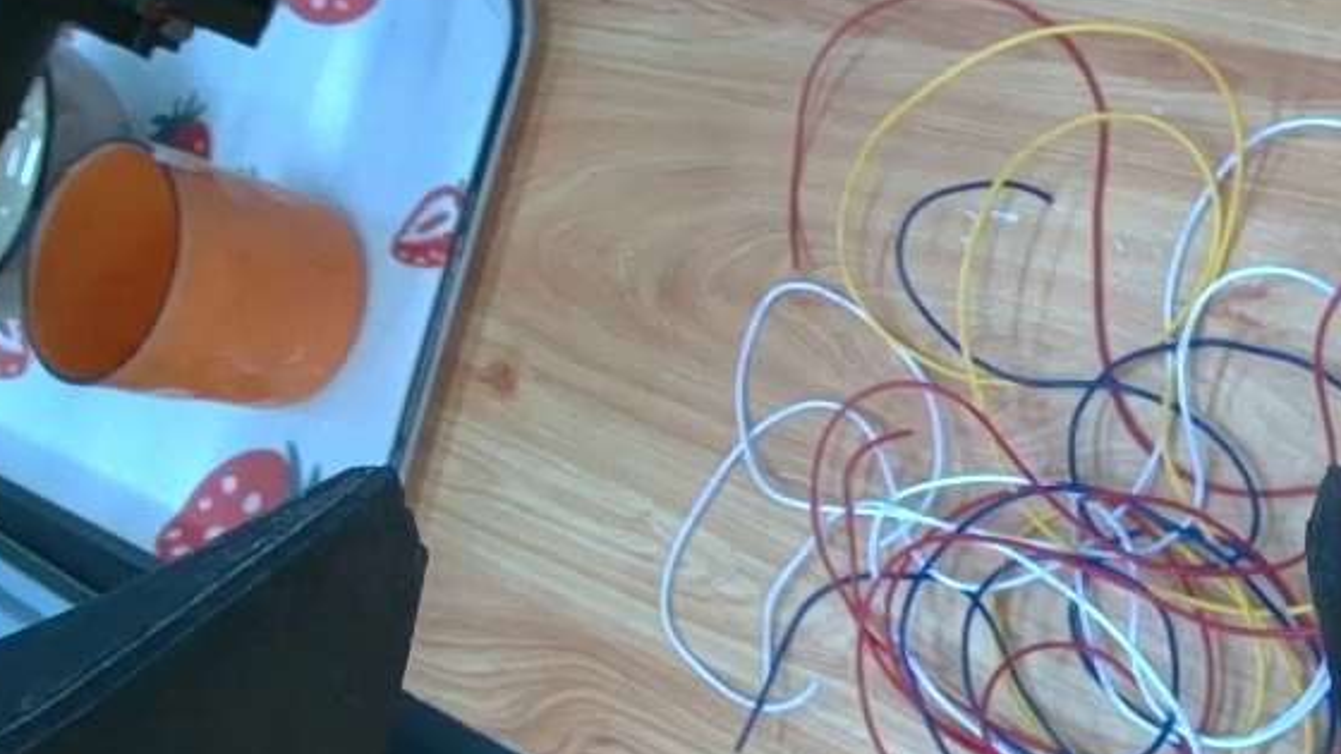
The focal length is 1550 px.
Width across the orange cup @ (195, 278), please.
=> ~8 cm.
Checking: how far is the orange cup @ (195, 278) from my camera right now?
=> ~51 cm.
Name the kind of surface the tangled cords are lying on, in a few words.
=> A wood-grain surface
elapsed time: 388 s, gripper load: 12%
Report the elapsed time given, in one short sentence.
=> The elapsed time is 388 s.
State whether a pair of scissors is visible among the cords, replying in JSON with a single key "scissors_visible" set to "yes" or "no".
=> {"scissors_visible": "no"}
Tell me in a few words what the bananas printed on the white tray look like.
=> They're red strawberries, not bananas.
